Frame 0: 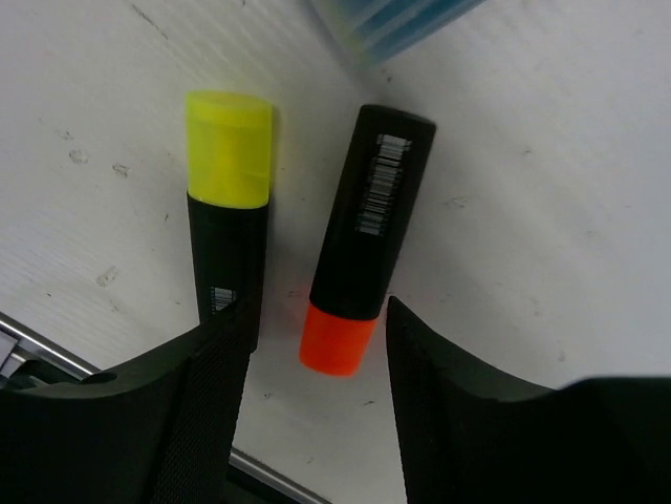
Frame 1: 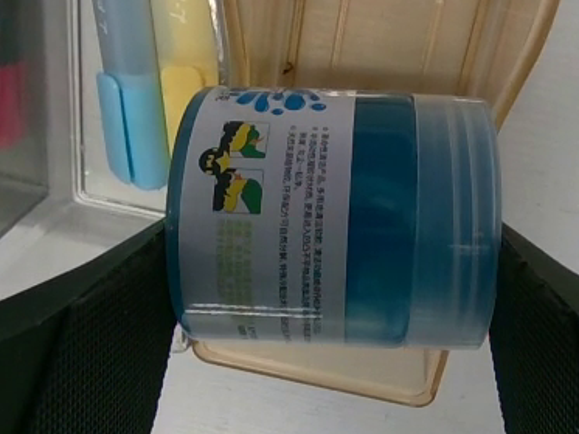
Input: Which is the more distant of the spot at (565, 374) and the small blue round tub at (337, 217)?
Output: It would be the small blue round tub at (337, 217).
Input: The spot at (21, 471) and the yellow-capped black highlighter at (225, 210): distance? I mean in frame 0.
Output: Estimated: 9.7 cm.
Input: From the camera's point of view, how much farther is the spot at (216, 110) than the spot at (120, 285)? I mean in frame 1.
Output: The gap is 2.3 cm.
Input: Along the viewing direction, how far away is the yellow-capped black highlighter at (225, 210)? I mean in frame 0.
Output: Looks like 13.3 cm.
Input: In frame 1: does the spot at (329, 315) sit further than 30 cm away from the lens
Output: No
